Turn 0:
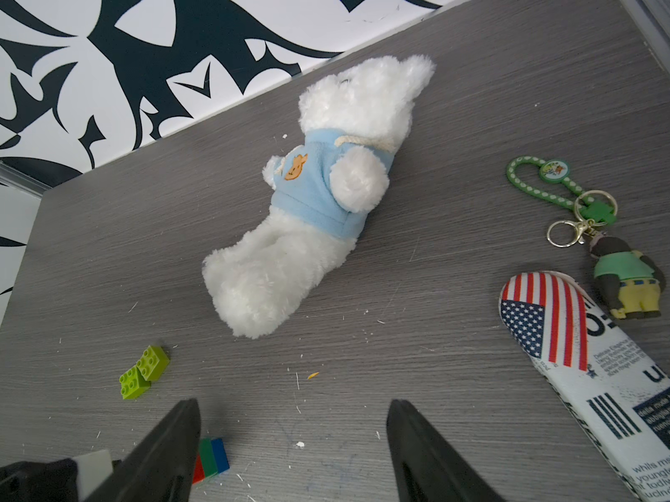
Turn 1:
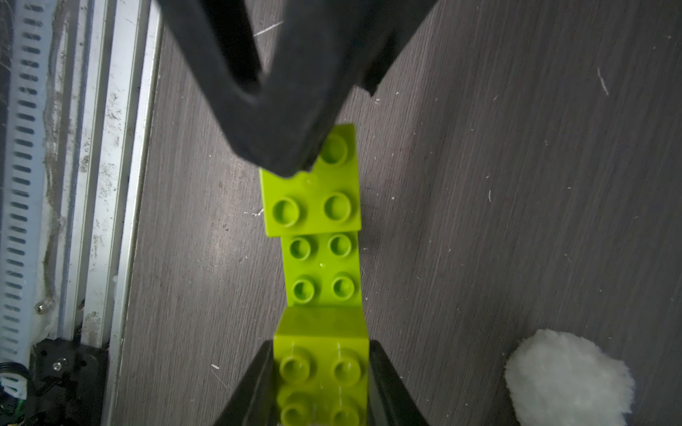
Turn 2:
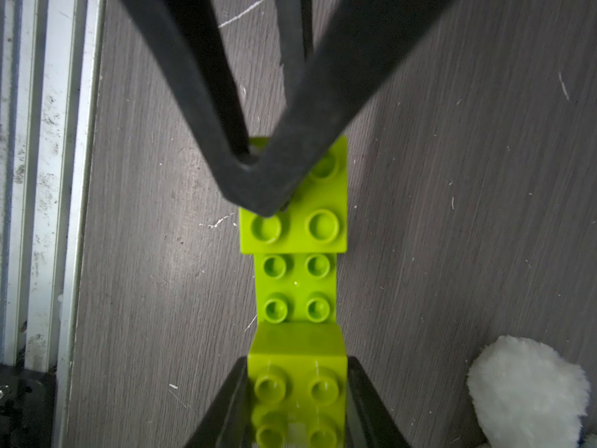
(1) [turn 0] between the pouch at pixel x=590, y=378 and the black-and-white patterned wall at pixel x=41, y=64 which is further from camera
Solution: My answer is the black-and-white patterned wall.
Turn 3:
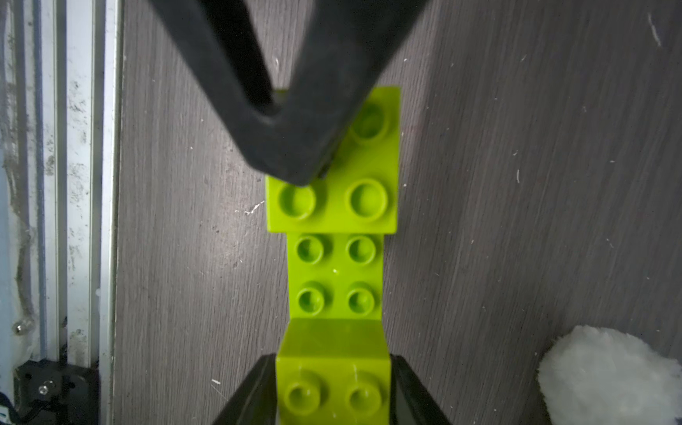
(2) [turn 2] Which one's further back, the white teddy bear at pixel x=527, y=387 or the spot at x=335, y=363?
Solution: The white teddy bear at pixel x=527, y=387 lies farther out.
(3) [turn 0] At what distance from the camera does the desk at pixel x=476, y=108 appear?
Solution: I'd say 0.358m.
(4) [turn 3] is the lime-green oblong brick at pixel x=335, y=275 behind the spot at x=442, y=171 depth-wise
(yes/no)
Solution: No
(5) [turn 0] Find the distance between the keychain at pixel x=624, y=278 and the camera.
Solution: Looks like 0.247m.
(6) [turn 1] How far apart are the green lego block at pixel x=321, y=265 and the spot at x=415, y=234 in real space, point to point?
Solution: They're about 0.152m apart.
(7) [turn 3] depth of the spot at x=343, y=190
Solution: The spot at x=343, y=190 sits about 0.072m away.
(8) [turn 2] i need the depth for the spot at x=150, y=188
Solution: Roughly 0.220m.
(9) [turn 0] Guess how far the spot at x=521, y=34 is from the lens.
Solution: That's 0.375m.
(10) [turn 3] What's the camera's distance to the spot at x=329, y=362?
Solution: It's 0.073m away.
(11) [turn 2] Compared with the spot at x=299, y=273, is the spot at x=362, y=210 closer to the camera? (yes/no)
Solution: No
